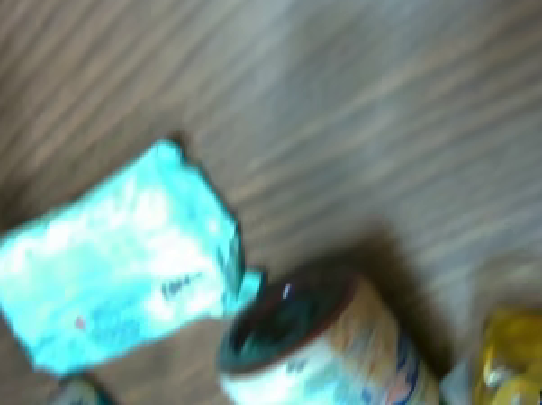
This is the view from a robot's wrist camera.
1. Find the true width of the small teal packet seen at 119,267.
Somewhere near 70 millimetres.
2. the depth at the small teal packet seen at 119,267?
Roughly 249 millimetres from the viewpoint.
